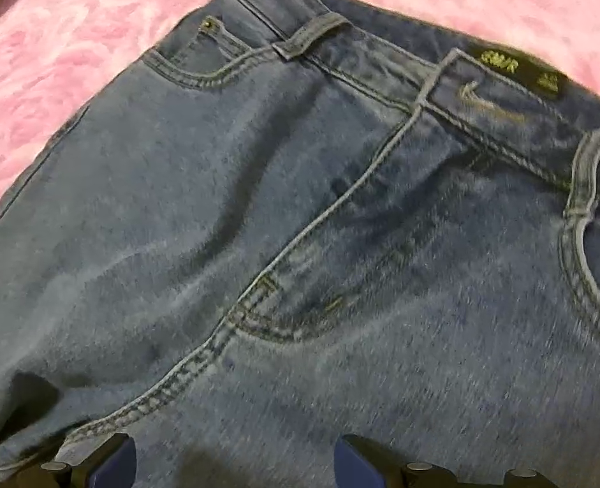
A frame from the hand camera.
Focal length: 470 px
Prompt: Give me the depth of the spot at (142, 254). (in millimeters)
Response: 206 millimetres

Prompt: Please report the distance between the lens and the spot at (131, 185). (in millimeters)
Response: 232 millimetres

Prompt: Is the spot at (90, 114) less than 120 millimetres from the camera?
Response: no

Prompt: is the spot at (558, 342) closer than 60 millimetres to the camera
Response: no

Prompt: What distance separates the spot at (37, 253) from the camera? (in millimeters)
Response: 238 millimetres

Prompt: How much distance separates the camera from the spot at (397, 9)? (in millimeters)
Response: 252 millimetres

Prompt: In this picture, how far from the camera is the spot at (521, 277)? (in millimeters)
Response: 152 millimetres

